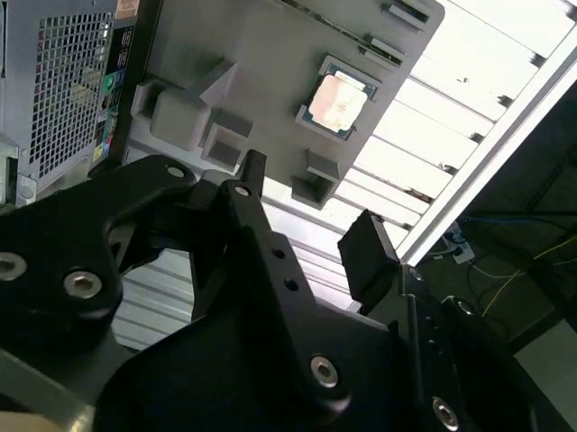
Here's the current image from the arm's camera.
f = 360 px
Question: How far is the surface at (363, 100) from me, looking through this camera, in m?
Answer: It's about 0.316m away.

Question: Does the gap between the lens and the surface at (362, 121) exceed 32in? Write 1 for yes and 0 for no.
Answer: 0

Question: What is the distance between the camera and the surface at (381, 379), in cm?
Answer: Maybe 7.5cm.

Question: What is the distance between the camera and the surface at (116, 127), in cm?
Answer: That's 34.3cm.

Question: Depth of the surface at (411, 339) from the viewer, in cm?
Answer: Somewhere near 8.2cm.

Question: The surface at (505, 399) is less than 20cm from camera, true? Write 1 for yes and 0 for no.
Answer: 1

